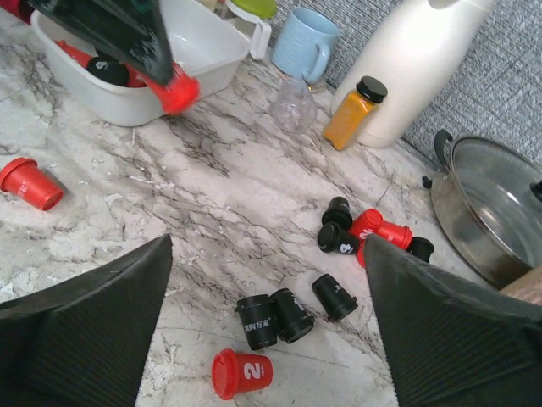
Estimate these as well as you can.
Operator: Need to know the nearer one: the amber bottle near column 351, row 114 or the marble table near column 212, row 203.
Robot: The marble table is the nearer one.
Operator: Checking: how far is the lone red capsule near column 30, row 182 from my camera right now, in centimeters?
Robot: About 28.2 centimeters from the camera.
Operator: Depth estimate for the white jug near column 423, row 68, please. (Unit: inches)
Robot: It's about 17.5 inches away.
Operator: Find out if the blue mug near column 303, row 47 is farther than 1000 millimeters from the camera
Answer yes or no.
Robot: No
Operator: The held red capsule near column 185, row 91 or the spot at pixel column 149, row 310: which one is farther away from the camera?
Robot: It would be the held red capsule near column 185, row 91.
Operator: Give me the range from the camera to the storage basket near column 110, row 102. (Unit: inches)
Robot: It's roughly 13.6 inches from the lens.
